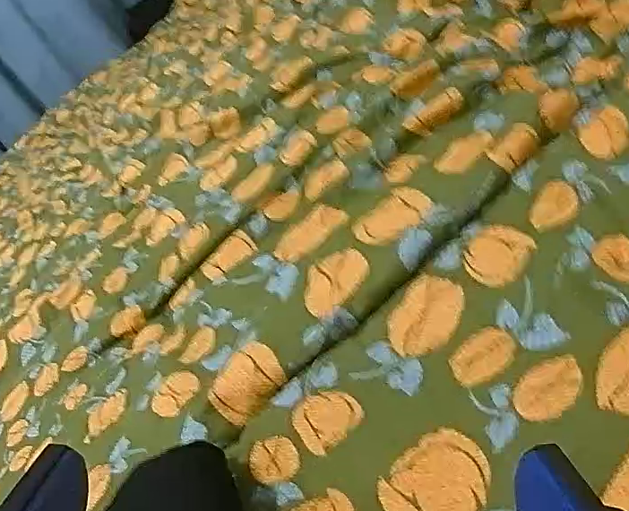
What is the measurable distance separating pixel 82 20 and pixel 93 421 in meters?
2.171

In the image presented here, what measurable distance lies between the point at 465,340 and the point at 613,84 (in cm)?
19.8

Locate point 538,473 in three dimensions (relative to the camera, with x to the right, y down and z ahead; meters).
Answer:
(0.045, 0.043, 0.098)

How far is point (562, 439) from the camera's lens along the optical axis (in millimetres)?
185

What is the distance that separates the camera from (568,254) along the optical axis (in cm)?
24.1

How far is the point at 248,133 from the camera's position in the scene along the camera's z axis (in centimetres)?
56.3

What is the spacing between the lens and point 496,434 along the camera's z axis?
20.2 centimetres

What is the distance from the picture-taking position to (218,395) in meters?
0.301

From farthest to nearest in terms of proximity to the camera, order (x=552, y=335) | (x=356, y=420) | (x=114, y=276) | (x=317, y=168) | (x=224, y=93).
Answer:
(x=224, y=93), (x=114, y=276), (x=317, y=168), (x=356, y=420), (x=552, y=335)

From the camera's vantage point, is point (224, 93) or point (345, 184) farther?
point (224, 93)

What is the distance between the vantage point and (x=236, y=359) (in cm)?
31.6

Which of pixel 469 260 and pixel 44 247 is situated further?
pixel 44 247

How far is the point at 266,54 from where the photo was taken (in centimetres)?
75.0

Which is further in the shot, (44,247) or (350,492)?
(44,247)

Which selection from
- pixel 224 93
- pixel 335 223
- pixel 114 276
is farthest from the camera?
pixel 224 93

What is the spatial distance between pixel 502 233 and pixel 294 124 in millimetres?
291

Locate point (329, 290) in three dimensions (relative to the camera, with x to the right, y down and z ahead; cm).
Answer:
(0.9, 2.0, 31.6)

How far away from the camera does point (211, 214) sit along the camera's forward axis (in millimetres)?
479

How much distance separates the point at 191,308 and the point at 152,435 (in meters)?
0.101

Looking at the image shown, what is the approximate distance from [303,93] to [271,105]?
6.4 cm

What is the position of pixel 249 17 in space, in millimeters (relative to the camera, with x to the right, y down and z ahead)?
(-109, -413, 888)

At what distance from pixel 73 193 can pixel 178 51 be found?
1.337 ft

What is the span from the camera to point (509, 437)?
0.198 m
